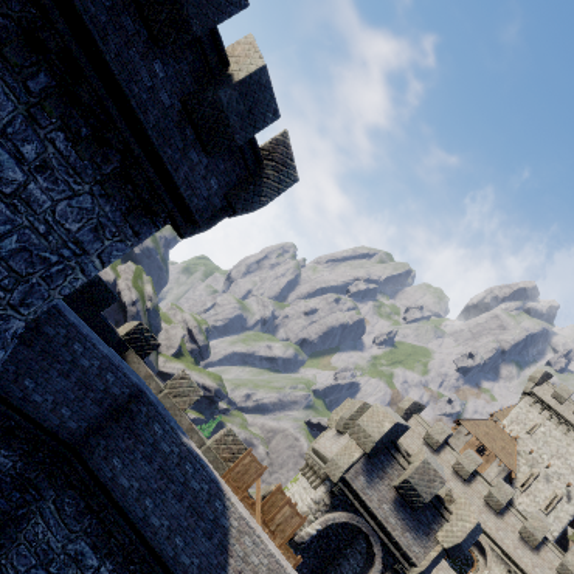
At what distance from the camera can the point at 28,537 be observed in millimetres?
15990

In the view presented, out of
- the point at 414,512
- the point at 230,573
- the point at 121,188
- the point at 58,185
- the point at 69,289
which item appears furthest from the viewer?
the point at 414,512

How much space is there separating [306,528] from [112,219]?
15676 millimetres

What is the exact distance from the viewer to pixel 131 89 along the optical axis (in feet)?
29.5

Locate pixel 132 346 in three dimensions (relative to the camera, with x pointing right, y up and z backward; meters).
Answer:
(-6.12, -2.33, -20.70)

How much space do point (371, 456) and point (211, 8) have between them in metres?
18.0

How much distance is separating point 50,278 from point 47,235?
1121 millimetres

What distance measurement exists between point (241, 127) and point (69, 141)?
3.28 m

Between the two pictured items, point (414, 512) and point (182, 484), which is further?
point (414, 512)

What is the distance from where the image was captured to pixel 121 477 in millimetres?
16077

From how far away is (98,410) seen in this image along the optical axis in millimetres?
15901

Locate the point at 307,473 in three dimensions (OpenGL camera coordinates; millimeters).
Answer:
(1118, -8938, -24464)

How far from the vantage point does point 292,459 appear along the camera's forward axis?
8122 centimetres

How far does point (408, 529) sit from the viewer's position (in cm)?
2083

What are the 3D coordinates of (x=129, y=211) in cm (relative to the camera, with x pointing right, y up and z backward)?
(-341, 169, -1113)

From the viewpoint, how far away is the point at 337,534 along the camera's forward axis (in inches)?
974

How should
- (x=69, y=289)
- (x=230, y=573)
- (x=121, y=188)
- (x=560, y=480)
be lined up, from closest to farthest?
(x=121, y=188)
(x=69, y=289)
(x=230, y=573)
(x=560, y=480)

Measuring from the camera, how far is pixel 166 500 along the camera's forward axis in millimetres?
16112

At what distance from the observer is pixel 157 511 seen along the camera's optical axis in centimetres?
1603

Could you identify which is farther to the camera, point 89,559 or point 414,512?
point 414,512

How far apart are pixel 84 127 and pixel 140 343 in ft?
41.5

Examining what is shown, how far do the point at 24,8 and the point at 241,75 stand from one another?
368cm
